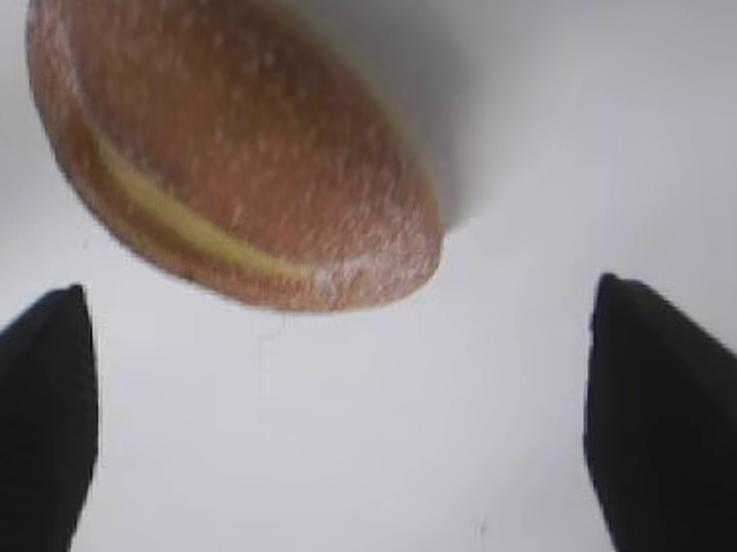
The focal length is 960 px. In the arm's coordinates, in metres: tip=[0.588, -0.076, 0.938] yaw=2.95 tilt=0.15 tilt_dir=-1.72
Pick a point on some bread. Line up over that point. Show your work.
Bread: at (226, 128)
Going straight down, the gripper lands at: (335, 179)
Error right in the image ≈ -0.022 m
Error up in the image ≈ 0.011 m
Image right, in the arm's axes = (cos(yaw), sin(yaw)) = (cos(2.95), sin(2.95)) = (-0.982, 0.190)
Image up, in the arm's axes = (-sin(yaw), cos(yaw)) = (-0.190, -0.982)
Move = error right × image right + error up × image up = -0.022 × (-0.982, 0.190) + 0.011 × (-0.190, -0.982) = (0.020, -0.015) m
New position = tip + move = (0.588, -0.076) + (0.020, -0.015) = (0.608, -0.091) m
Length of the move = √(0.020² + (-0.015)²) = 0.025 m
Lined up to begin with (within 0.02 m)? 0.025 ≥ 0.02, so no
